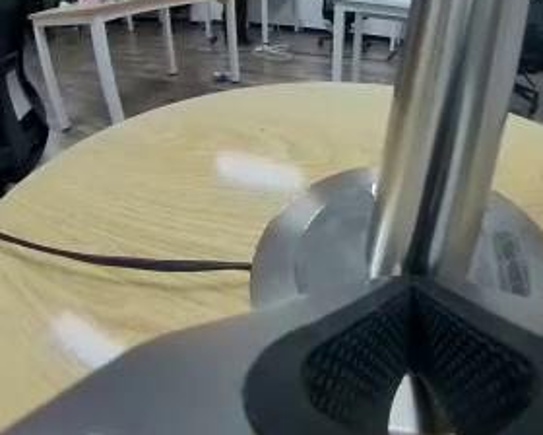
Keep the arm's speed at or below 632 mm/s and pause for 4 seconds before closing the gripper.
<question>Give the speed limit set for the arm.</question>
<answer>632 mm/s</answer>
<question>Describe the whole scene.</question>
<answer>A grey gripper with dark textured pads is close to a shiny metal post that rises from a round silver base on a light wood-grain round table. A dark cable runs across the tabletop to the base. In the background are white-legged tables, dark chairs and a grey-brown floor, like an office or lab.</answer>
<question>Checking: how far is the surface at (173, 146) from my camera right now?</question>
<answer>0.292 metres</answer>
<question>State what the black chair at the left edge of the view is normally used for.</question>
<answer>It is normally used for sitting on, such as when working at a desk.</answer>
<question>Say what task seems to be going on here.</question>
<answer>The gripper seems to be positioned at a shiny metal post on a round base, perhaps to grasp it, though the exact task isn't clear.</answer>
